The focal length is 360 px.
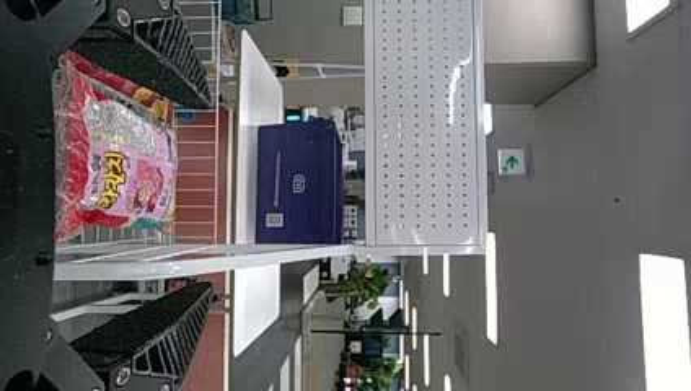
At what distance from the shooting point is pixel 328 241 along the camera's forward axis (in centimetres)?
139.5

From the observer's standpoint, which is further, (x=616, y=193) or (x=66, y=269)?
(x=616, y=193)

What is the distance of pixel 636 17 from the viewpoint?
1898mm

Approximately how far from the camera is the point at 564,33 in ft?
7.326

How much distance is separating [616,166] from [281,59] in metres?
2.168

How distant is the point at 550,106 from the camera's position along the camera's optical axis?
2.801 m

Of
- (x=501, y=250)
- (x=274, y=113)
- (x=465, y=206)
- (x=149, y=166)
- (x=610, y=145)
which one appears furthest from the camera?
(x=501, y=250)

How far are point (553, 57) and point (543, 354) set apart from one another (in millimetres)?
2308

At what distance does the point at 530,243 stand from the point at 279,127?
260.0 centimetres

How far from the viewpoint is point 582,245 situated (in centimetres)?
237.2

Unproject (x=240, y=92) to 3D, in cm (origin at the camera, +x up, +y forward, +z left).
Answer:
(38.1, 131.7, 41.2)

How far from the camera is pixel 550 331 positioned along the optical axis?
2792mm

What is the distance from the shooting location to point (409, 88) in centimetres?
56.8

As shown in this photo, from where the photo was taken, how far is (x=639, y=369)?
1858 mm

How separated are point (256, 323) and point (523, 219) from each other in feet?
8.825

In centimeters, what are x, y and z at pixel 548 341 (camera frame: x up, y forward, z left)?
(-118.2, 281.3, -158.4)

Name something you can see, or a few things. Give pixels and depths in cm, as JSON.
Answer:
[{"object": "pink bag", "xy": [126, 163], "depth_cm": 40.7}]

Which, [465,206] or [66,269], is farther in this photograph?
[465,206]
